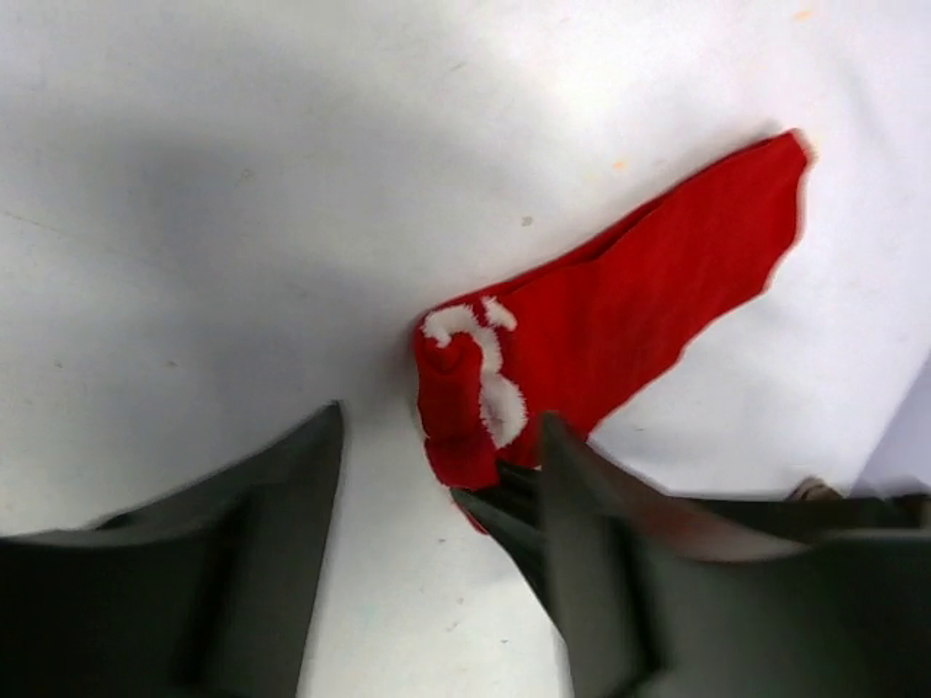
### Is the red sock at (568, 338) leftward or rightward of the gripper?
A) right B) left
A) right

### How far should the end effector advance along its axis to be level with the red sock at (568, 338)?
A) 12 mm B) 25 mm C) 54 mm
C) 54 mm

